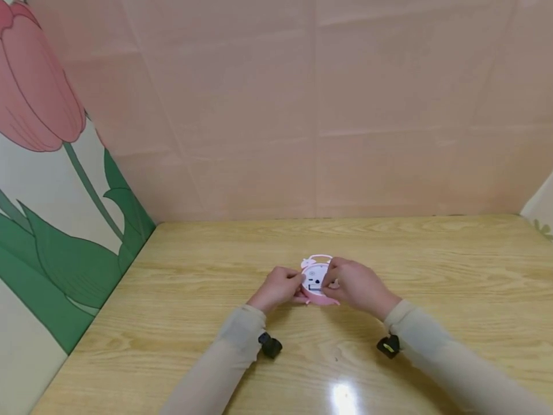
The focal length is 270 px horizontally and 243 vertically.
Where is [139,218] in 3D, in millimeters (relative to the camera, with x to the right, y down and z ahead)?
(-386, 34, 747)

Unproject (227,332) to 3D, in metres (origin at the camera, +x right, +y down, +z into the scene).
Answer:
(-0.075, 0.213, 0.414)

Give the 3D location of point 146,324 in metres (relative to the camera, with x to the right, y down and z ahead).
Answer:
(-0.265, 0.265, 0.543)

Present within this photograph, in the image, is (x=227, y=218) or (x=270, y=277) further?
(x=227, y=218)

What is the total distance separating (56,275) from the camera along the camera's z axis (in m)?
0.472

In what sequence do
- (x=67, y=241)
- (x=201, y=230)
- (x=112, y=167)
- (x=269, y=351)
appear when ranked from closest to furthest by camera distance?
1. (x=269, y=351)
2. (x=67, y=241)
3. (x=112, y=167)
4. (x=201, y=230)

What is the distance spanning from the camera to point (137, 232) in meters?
0.742

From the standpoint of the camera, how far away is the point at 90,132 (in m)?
0.594

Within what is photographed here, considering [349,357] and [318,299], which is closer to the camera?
[349,357]

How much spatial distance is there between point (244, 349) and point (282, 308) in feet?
0.499

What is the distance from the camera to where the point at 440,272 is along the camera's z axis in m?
0.608

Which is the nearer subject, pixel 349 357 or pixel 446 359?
pixel 446 359

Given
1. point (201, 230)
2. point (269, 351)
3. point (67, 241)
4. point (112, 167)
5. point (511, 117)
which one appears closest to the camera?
point (269, 351)

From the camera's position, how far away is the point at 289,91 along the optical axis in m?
0.551

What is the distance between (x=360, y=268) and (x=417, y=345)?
137mm

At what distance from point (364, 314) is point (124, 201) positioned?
634mm

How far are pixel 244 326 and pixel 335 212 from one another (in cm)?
46.6

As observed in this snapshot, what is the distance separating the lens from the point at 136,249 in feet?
2.393

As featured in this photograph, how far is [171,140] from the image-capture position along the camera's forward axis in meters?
0.628

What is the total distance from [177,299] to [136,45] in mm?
571

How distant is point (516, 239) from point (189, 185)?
2.675 feet

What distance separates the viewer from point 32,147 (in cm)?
45.6

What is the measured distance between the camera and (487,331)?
0.491 meters
